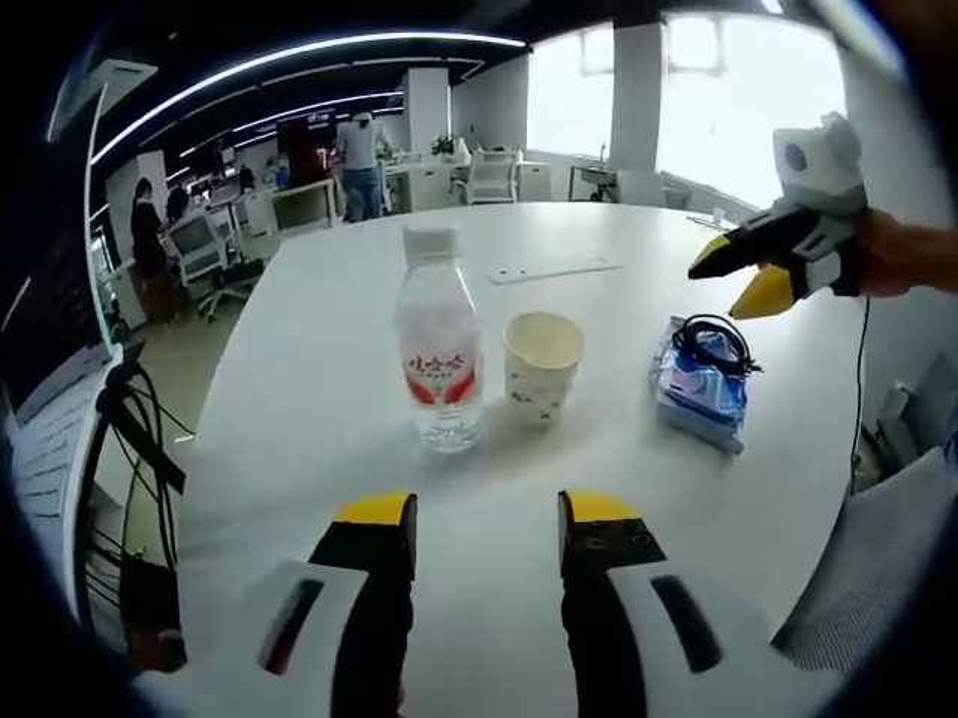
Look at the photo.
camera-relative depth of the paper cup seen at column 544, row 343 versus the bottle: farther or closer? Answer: farther
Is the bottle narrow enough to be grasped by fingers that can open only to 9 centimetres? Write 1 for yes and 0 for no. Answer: 1
